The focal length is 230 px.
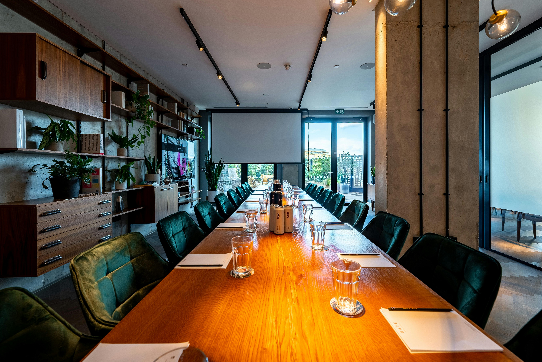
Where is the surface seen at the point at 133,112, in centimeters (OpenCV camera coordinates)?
(-220, -111, 376)

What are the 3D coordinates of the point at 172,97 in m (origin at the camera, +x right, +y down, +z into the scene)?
(-2.10, -1.78, 4.97)

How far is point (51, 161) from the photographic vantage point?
2719 mm

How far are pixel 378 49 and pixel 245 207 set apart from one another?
8.44 ft

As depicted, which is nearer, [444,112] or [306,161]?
[444,112]

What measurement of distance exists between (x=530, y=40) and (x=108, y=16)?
17.6 ft

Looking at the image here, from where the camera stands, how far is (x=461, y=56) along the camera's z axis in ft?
8.63

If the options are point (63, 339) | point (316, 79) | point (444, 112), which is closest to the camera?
point (63, 339)

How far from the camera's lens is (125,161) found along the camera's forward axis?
13.1 ft

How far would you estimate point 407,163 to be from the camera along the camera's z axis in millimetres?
2699

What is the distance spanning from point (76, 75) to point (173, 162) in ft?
10.0

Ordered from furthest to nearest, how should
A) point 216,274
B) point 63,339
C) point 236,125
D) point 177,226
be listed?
point 236,125 → point 177,226 → point 216,274 → point 63,339

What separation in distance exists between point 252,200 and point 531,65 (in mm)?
4130

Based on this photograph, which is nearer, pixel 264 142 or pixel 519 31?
pixel 519 31

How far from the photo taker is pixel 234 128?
7.41m

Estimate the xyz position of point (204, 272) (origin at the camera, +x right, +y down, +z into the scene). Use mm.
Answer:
(-288, 397, 1019)

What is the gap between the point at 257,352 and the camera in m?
0.56

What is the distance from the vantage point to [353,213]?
255 centimetres

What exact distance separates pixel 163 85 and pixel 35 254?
424cm

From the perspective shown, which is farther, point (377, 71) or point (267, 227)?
point (377, 71)

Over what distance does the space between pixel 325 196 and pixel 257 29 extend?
2.91 metres

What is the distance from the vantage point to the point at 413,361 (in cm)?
54

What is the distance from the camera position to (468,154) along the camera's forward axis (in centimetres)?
264
